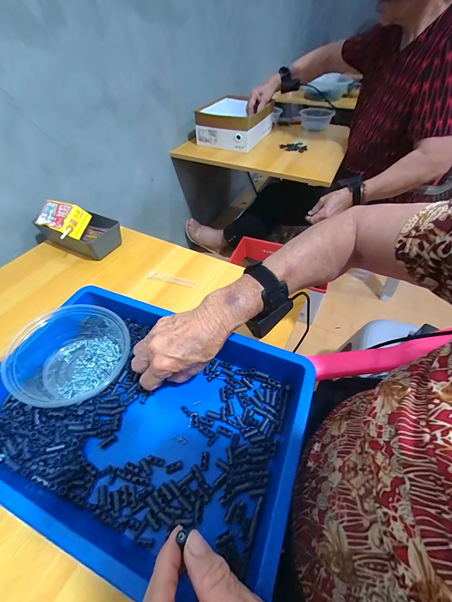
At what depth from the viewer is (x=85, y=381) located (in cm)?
33.8

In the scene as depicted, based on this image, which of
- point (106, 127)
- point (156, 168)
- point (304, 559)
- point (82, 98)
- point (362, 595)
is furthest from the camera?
point (156, 168)

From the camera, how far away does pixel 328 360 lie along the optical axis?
0.382 metres

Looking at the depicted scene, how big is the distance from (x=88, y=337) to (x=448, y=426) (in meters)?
0.430

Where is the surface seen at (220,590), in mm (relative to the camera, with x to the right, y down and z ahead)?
(-4, 179, 155)

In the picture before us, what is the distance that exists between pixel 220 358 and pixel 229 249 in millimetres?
951

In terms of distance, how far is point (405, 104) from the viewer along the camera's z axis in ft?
2.068

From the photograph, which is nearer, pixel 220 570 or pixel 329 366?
pixel 220 570

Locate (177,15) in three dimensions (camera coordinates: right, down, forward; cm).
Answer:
(-15.1, -88.8, 77.9)

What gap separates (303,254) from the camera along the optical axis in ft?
0.996

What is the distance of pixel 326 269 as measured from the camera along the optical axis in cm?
31.0

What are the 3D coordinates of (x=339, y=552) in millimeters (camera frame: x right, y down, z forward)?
(106, 237, 236)

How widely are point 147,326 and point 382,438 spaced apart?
32.2 cm

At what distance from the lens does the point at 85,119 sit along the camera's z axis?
1.969 feet

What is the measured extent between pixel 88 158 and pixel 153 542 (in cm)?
77.6

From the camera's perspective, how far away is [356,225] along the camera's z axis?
0.294m

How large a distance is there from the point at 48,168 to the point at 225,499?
716mm

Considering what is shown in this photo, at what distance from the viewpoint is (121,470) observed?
0.936 ft

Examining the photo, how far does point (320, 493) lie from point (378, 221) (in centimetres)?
30.9

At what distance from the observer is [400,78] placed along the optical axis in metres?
0.646

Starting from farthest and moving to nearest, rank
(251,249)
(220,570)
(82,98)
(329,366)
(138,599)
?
(251,249) → (82,98) → (329,366) → (138,599) → (220,570)

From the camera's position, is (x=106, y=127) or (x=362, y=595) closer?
(x=362, y=595)

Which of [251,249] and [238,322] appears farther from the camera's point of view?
[251,249]
